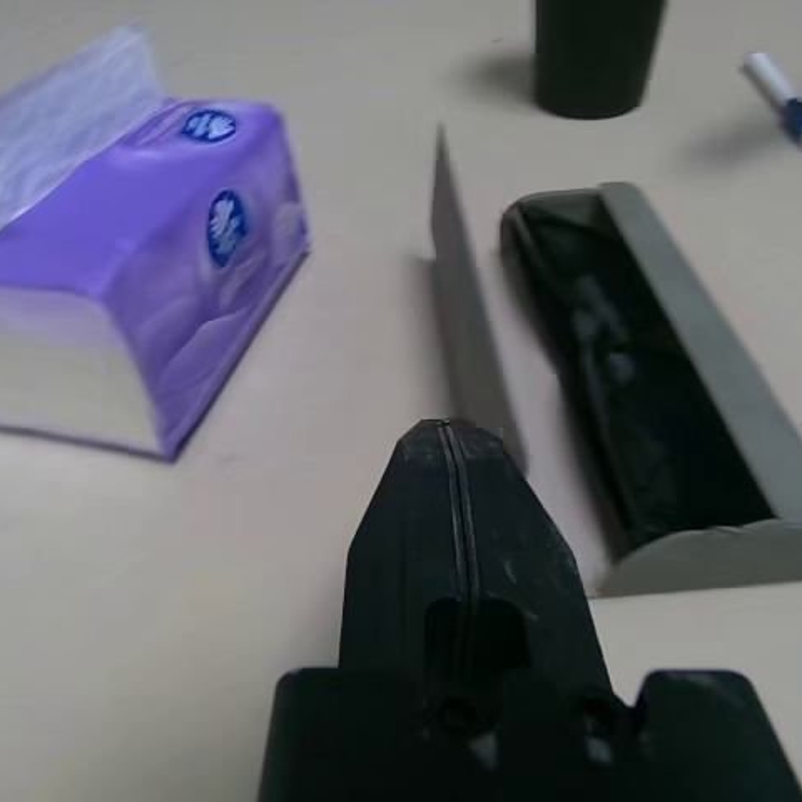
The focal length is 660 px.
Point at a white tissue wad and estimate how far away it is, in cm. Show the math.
Pixel: (22, 141)
Endpoints: (12, 89), (70, 171)
Size in the image = sqrt((70 - 12)^2 + (171 - 89)^2) = 100 px
Actual size: about 3.0 cm
Distance from the camera = focal length * actual size / size in the image = 660 * 3.0 / 100 = 19.8 cm
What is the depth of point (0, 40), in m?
0.544
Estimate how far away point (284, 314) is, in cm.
25.0
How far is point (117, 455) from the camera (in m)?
0.206
